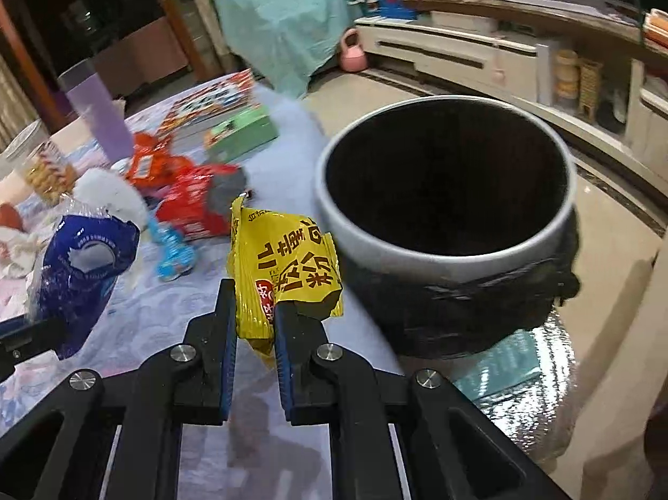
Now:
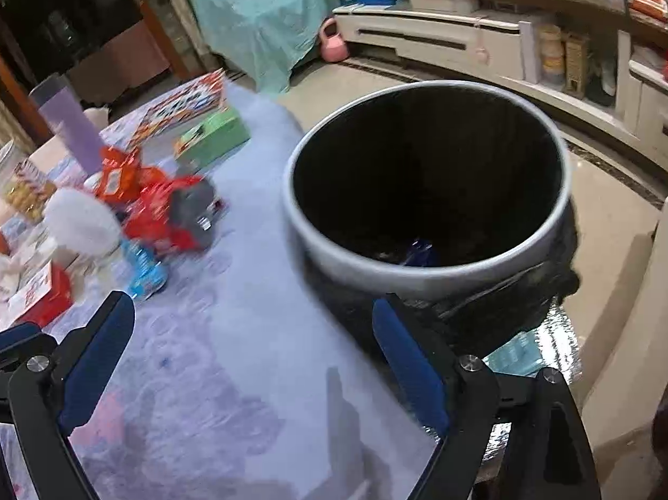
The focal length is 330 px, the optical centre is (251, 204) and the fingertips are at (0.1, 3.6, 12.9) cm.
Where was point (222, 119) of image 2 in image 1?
[253, 116]
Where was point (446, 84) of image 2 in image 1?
[466, 98]
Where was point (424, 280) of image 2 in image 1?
[442, 266]
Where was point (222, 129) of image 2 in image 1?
[252, 125]
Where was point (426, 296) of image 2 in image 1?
[444, 281]
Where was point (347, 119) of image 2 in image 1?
[377, 123]
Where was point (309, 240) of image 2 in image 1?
[341, 229]
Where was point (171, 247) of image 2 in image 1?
[202, 231]
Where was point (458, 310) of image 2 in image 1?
[471, 296]
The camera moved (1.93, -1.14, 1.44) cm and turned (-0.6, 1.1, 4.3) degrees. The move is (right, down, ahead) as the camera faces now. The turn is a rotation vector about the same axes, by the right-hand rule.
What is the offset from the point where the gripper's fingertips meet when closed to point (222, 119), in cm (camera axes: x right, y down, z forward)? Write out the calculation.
In image 1: (253, 116)
Lens distortion: small
With the camera's turn undone = (253, 116) rotated by (0.6, -1.1, -4.3) degrees = (240, 113)
Shift in x = 240 - 222 = 18 px
Pixels from centre = 240 - 251 = -11 px
Depth = (focal length * move right - pixels from centre * move ahead) / shift = (330 * 1.93 - (-11) * 1.44) / 18 = (636.9 - (-15.84)) / 18 = 652.74 / 18 = 36.3 cm
Right of the camera: about -3.2 cm
Down from the camera: about -9.6 cm
Offset = (right, down, depth) - fingertips = (-3.2, -9.6, 36.3) - (0.1, 3.6, 12.9) = (-3.3, -13.2, 23.4) cm
Between the fingers? no
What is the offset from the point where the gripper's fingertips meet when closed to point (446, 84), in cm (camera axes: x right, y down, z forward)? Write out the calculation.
In image 1: (466, 98)
Lens distortion: too large to triangulate
Depth: about 22.1 cm
Right of the camera: about 15.9 cm
Down from the camera: about -9.8 cm
Offset = (right, down, depth) - fingertips = (15.9, -9.8, 22.1) - (0.1, 3.6, 12.9) = (15.8, -13.4, 9.2) cm
Between the fingers? no
